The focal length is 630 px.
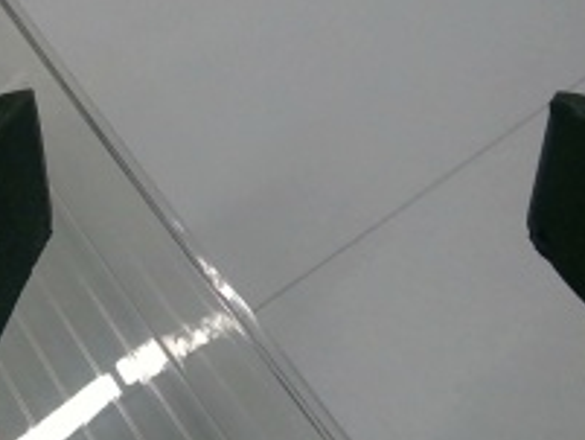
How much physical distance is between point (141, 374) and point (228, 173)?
0.07 m

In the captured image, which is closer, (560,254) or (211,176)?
(560,254)

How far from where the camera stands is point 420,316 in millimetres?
194

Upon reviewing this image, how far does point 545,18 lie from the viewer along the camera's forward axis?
277 mm

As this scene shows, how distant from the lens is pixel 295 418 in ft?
0.56

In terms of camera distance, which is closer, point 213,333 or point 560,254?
point 560,254

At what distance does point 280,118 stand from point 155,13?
2.63 inches

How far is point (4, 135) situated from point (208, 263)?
0.11 m

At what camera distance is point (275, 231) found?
198 mm

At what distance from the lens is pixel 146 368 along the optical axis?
0.17 meters

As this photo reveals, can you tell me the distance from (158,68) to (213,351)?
10.5cm

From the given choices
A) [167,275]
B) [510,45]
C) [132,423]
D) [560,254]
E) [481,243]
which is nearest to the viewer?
[560,254]

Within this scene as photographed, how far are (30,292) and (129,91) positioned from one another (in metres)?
0.08

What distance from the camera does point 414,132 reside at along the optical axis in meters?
0.23

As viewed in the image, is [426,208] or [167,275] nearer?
[167,275]

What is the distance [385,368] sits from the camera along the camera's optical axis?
18.4 centimetres

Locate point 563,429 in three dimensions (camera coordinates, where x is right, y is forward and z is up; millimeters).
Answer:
(75, 186, -59)

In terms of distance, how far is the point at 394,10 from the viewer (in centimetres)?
26.2

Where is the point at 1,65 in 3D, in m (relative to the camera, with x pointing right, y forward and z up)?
(-0.101, 0.209, 0.054)

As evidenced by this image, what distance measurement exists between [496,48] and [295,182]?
0.11m

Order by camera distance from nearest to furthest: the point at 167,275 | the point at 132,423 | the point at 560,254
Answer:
the point at 560,254
the point at 132,423
the point at 167,275

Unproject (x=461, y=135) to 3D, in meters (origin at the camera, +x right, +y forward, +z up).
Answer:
(0.061, 0.234, 0.031)

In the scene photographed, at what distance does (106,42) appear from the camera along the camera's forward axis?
0.730ft
